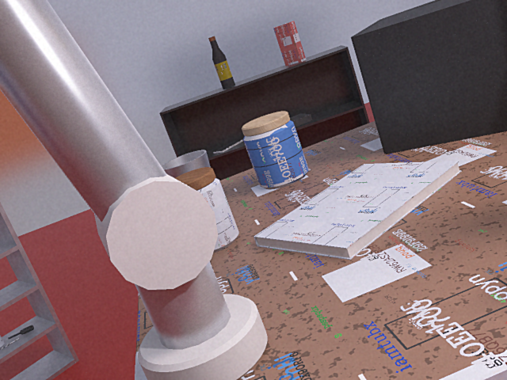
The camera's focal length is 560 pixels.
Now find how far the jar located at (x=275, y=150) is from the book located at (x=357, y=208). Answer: 9.8 inches
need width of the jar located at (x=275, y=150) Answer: 3.3 inches
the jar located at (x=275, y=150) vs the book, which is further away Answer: The jar
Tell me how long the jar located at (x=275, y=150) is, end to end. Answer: 4.7 inches
